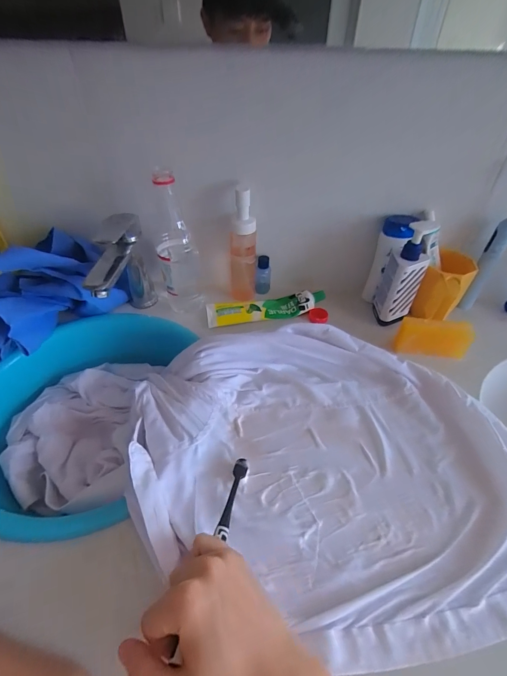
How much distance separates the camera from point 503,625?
11.33 inches

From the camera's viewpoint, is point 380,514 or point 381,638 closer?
point 381,638

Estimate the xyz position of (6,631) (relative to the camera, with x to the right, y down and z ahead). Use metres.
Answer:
(-0.206, 0.245, 0.276)

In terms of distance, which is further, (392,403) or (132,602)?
(392,403)

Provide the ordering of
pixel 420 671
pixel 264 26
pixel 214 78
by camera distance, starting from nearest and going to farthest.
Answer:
pixel 420 671
pixel 214 78
pixel 264 26

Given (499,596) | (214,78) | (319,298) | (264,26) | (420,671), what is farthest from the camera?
(264,26)

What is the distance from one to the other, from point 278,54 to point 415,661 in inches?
24.66

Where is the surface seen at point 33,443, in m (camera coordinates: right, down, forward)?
(-0.290, 0.139, 0.436)

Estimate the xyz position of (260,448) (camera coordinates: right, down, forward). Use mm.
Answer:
(9, 136, 406)

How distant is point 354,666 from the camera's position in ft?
0.869

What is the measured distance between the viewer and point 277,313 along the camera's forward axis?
0.578 meters

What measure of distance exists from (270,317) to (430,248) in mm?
283

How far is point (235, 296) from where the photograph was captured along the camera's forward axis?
0.630 metres

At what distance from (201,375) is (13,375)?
29.5 centimetres

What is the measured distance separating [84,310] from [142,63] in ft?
1.185

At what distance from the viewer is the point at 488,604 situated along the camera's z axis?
0.297 metres

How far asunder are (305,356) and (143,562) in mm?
319

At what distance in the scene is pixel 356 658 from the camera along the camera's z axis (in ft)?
0.882

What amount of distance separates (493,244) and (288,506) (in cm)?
50.2

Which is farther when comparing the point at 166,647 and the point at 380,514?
the point at 380,514

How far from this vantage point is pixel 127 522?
34.8 centimetres

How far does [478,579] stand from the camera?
0.310 meters

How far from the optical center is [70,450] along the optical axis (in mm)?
452
